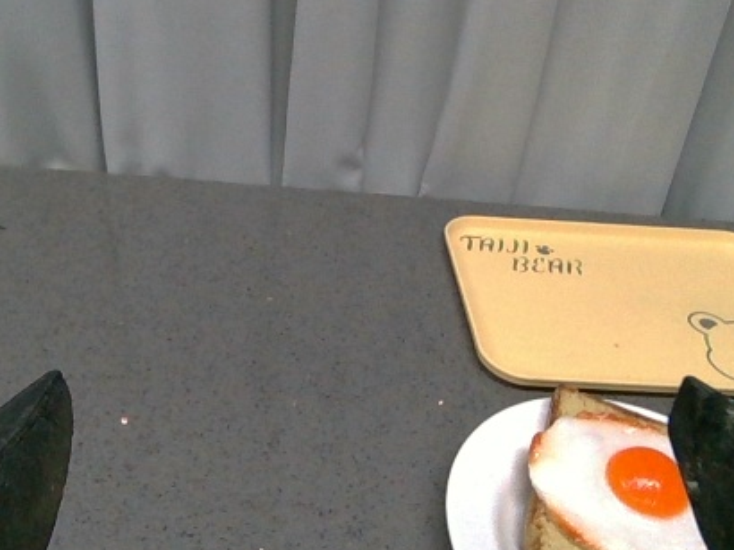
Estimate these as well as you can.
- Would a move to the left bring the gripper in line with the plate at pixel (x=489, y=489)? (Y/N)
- N
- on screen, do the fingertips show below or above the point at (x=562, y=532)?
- above
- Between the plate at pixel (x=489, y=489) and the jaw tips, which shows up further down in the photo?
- the plate at pixel (x=489, y=489)
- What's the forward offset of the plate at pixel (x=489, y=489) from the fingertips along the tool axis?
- about 21 centimeters
